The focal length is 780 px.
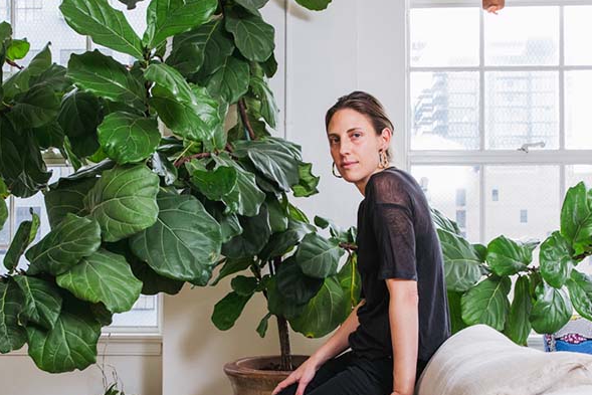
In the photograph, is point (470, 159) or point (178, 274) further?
point (470, 159)

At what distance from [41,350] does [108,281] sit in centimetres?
30

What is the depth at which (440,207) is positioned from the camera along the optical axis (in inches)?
156

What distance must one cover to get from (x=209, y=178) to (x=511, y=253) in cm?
116

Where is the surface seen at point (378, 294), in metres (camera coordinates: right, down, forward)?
(0.22, 0.27, 2.12)

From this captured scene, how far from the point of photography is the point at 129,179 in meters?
2.37

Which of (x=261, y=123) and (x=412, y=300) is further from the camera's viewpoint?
(x=261, y=123)

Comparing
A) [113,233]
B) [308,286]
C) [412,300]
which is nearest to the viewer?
[412,300]

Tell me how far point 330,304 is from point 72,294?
3.05 ft

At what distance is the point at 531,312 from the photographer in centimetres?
294

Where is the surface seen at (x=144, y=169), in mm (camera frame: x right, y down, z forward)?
(-464, -84, 2393)

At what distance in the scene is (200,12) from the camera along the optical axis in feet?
7.88

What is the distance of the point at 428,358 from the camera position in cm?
203

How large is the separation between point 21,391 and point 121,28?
2239mm

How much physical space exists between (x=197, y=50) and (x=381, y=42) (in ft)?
4.75

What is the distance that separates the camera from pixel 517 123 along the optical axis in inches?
157

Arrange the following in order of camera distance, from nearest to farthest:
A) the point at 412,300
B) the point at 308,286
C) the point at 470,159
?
the point at 412,300
the point at 308,286
the point at 470,159

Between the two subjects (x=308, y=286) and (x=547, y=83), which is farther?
(x=547, y=83)

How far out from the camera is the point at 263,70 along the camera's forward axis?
3.36 metres

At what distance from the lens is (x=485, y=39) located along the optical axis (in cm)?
400

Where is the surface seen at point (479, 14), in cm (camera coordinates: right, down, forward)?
(91, -90, 402)

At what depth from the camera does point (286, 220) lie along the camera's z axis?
2.90 meters

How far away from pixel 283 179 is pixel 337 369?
2.67ft
